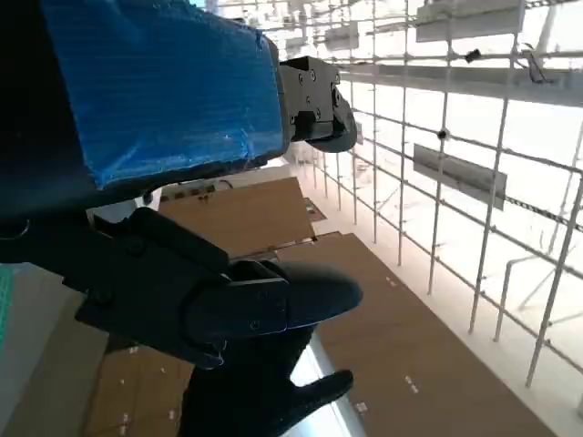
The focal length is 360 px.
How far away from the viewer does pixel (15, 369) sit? Looks like 1.53 metres.
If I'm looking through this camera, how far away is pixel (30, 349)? 1.66 metres.
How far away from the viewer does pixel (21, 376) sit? Pixel (21, 376) sits about 1.55 metres away.
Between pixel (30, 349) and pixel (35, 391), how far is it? About 0.19 metres apart.
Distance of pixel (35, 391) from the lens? 1.62 metres, roughly.
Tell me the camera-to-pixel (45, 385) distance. Depth: 1.70 metres.
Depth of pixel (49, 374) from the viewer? Looks like 1.76 metres.
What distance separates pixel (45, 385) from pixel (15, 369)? Around 0.23 metres.
